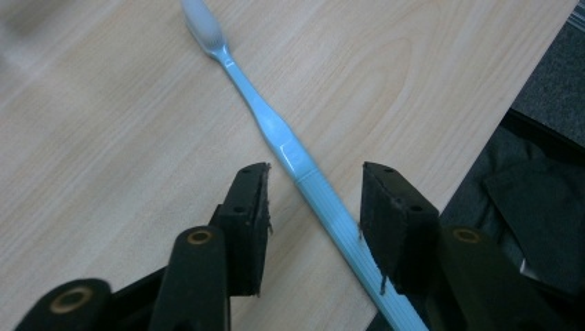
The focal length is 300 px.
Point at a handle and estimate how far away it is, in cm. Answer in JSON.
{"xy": [324, 192], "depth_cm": 13.3}
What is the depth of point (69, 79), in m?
0.141
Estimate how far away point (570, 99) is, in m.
0.728
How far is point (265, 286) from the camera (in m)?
0.128
